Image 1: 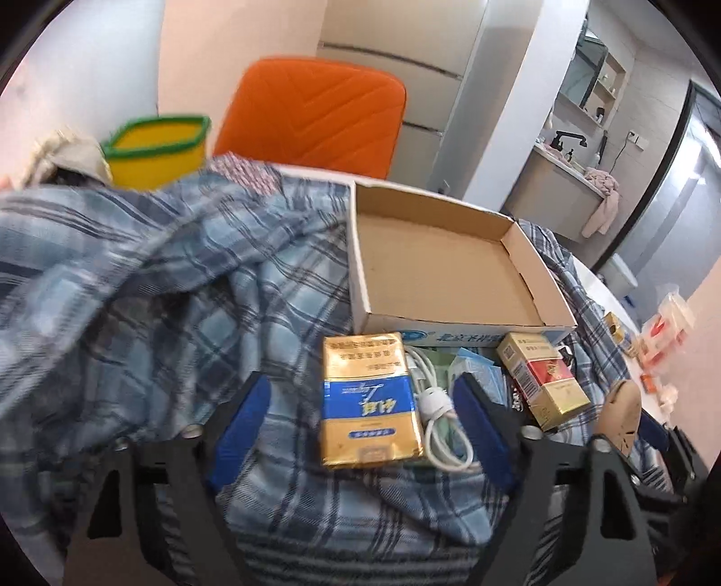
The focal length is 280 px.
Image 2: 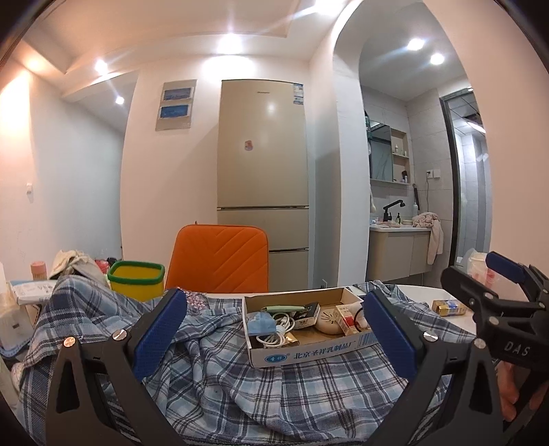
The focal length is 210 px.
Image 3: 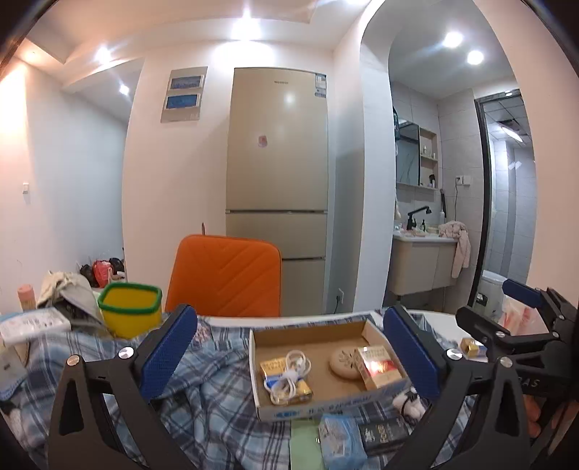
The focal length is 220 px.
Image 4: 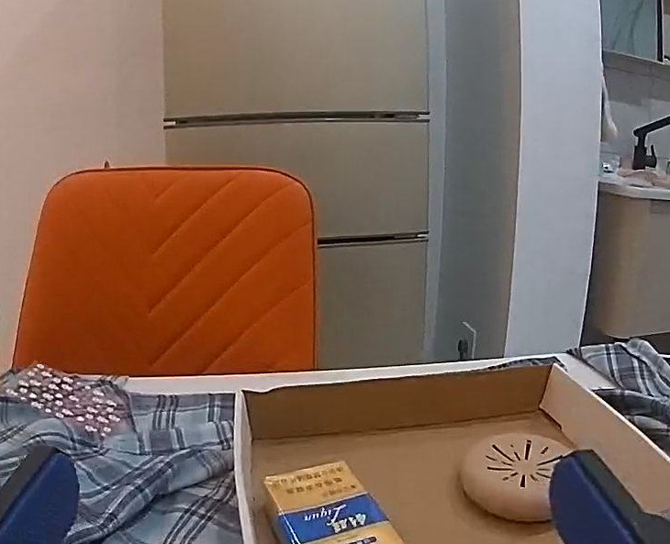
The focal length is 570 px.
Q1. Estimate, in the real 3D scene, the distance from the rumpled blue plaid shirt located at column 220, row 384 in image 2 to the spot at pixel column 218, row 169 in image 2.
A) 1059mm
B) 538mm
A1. A) 1059mm

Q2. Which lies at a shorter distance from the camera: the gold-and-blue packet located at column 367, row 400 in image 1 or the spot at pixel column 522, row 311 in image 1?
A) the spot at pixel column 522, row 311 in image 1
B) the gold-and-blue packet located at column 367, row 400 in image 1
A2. B) the gold-and-blue packet located at column 367, row 400 in image 1

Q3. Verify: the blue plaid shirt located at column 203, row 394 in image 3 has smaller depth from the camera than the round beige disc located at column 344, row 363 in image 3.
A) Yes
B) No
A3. A) Yes

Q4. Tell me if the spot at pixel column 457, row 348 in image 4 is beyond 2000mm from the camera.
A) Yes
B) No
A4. B) No

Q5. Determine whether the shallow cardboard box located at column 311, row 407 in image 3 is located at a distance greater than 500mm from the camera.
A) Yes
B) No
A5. B) No

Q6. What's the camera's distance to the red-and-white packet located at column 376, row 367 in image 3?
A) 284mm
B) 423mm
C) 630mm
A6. A) 284mm

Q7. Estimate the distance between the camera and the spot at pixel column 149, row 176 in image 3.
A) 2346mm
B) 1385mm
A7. B) 1385mm

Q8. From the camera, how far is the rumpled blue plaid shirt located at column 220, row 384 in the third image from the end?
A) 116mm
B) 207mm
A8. B) 207mm

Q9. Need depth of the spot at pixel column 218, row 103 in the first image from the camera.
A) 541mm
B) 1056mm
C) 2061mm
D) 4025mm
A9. B) 1056mm

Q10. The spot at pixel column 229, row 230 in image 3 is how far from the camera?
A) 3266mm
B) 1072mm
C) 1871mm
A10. B) 1072mm

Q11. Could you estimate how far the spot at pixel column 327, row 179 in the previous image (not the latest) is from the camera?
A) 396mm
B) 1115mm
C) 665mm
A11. B) 1115mm

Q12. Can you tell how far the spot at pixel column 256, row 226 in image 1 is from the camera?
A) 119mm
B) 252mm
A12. B) 252mm

